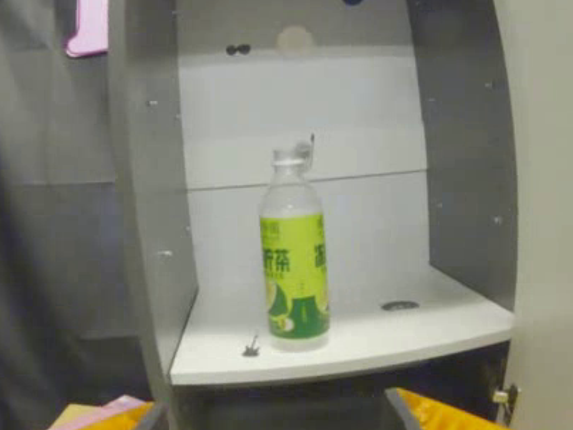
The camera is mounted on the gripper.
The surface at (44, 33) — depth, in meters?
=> 0.946
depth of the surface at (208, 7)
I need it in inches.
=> 24.6
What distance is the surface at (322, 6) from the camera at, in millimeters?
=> 641
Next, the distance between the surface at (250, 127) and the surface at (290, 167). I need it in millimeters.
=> 244
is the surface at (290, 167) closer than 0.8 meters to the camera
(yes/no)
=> Yes
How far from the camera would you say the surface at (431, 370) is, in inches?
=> 28.4
